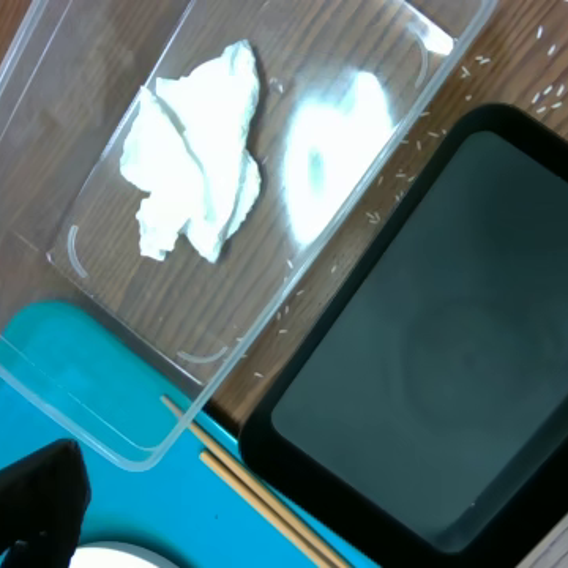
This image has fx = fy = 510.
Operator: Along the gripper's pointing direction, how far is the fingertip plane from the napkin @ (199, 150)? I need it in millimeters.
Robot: 259 mm
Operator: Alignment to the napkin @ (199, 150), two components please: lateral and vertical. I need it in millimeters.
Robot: 84 mm to the left and 12 mm up
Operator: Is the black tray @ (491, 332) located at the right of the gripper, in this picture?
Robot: yes
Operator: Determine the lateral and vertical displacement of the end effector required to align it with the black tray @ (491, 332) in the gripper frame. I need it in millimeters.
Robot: 103 mm to the right and 94 mm down
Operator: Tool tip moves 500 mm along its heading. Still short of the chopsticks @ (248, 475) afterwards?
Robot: no
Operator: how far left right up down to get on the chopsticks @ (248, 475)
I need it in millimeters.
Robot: 60 mm to the left and 215 mm down
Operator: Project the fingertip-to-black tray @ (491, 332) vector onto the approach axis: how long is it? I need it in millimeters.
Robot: 214 mm
